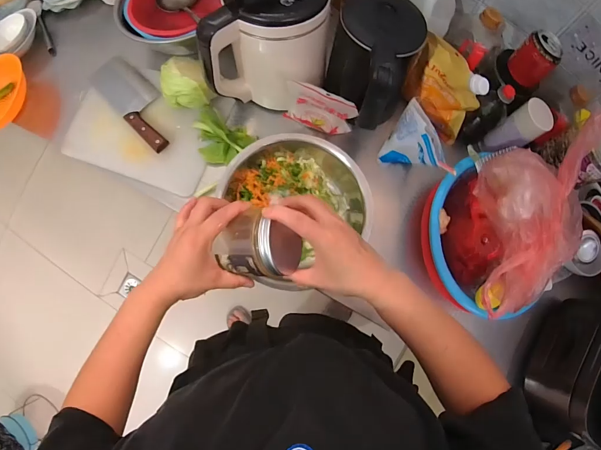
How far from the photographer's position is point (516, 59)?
511mm

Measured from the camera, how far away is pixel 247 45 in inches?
20.87

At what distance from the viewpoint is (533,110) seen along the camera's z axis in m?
0.51

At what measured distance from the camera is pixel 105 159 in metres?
0.65

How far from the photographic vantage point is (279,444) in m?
0.22

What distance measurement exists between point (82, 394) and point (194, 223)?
0.24 m

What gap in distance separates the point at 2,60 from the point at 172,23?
500mm

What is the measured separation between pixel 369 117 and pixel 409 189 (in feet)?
0.92

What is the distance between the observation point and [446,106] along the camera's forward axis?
24.52 inches

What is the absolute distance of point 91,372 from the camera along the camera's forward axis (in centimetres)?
32.8

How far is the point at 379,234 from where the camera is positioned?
29.86 inches

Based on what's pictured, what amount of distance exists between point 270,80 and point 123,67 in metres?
0.40

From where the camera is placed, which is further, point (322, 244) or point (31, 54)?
point (31, 54)

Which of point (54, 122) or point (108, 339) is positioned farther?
point (54, 122)

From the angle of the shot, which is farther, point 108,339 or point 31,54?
point 31,54

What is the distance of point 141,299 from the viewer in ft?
1.19

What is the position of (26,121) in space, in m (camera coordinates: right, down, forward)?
(-0.668, -0.286, 0.684)

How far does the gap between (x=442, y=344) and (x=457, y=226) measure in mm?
258

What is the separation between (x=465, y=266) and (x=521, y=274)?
12.5cm

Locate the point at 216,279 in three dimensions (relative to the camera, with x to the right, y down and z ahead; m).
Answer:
(-0.099, 0.065, 0.417)

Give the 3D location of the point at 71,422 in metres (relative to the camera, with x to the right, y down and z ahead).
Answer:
(-0.238, 0.210, 0.281)
